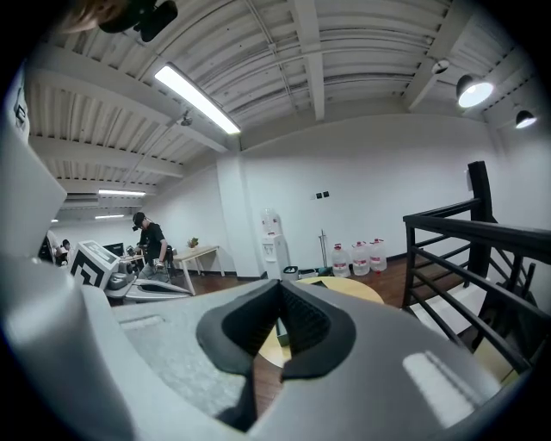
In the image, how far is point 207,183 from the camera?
2.577 m

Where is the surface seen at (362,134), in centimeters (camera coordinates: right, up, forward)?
(133.7, 139.1, 169.9)

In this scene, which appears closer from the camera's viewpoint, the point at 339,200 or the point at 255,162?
the point at 339,200

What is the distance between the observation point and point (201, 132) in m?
1.545

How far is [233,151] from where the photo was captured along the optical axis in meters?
2.156

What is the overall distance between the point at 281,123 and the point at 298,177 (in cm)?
103.2

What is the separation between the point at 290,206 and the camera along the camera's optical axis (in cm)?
213.1

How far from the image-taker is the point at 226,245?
8.389 feet

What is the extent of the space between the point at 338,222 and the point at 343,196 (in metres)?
0.410

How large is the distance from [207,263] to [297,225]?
236.7 centimetres

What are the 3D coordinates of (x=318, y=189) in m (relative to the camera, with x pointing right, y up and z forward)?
(0.616, 0.488, 1.989)

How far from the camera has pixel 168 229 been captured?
123.45 inches

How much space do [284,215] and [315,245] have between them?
0.716 meters

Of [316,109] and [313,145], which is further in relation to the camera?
[313,145]

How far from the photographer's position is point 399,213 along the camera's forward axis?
164.3 centimetres

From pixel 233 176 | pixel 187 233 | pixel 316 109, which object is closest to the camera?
pixel 316 109

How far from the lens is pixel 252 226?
2.264m

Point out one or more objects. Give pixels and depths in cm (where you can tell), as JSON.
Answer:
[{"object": "person", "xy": [151, 243]}, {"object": "table", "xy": [355, 287], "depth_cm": 56.6}]
